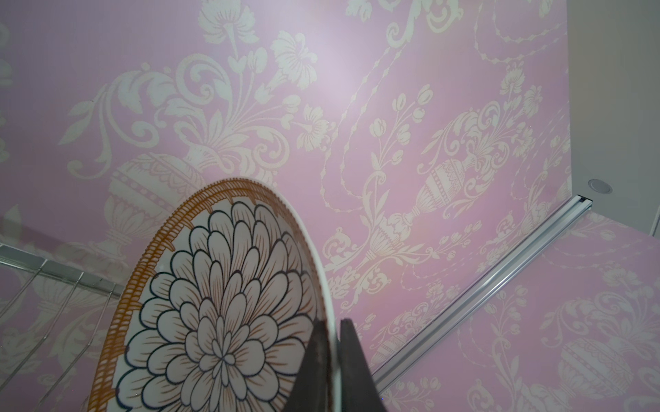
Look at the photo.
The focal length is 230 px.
- the black-white petal-patterned plate near x=221, y=321 z-depth: 0.16m.
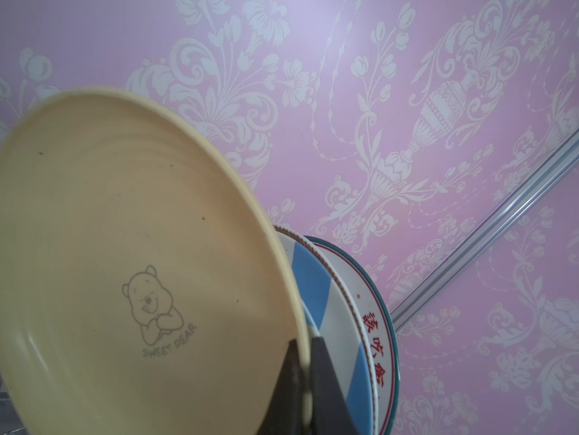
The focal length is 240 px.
- the plain yellow round plate near x=124, y=264 z-depth: 0.13m.
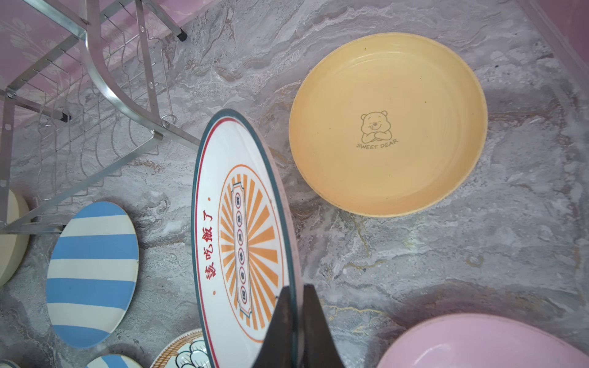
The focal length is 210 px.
- the yellow plate near x=389, y=124 z-depth: 0.24m.
